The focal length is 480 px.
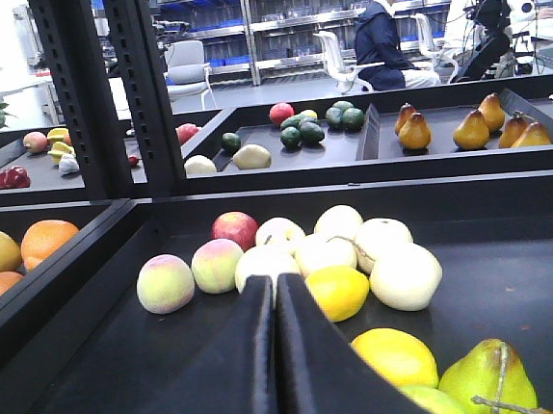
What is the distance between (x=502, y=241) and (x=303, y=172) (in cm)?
36.4

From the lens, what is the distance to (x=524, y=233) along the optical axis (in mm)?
731

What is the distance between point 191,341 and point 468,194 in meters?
0.49

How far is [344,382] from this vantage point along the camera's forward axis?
0.07 metres

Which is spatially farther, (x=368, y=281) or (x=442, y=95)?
(x=442, y=95)

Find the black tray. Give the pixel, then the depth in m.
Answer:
[139,379], 0.543 m

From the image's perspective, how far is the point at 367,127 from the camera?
126.0 centimetres

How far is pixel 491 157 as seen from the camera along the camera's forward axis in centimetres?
86.0

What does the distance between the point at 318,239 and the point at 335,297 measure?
0.367 feet

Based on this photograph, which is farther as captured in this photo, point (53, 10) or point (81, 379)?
point (53, 10)

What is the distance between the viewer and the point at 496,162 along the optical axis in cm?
86.1

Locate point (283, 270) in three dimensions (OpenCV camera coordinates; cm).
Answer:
(0.9, 8.0, 60.4)

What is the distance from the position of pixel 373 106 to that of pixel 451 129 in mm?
297

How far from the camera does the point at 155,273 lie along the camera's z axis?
2.096 ft

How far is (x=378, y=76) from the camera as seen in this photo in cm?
311.9

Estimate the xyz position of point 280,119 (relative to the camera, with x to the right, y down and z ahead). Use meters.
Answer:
(0.013, -0.281, 1.525)

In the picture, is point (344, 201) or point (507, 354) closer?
point (507, 354)

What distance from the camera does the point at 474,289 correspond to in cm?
61.6
